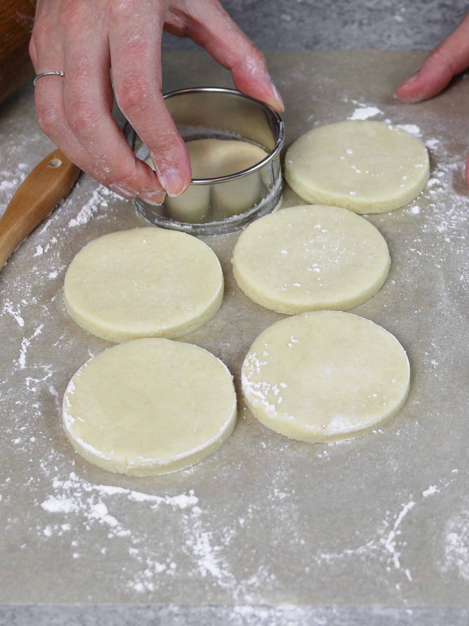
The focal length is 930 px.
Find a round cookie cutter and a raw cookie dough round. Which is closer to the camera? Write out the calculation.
Round cookie cutter: pixel (223, 189), depth ≈ 44.4 cm
Raw cookie dough round: pixel (149, 406), depth ≈ 38.1 cm
Compare the depths: 38.1 < 44.4
Closer to the camera: raw cookie dough round
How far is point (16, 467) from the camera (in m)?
0.38
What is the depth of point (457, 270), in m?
0.44
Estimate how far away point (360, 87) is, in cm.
55.6
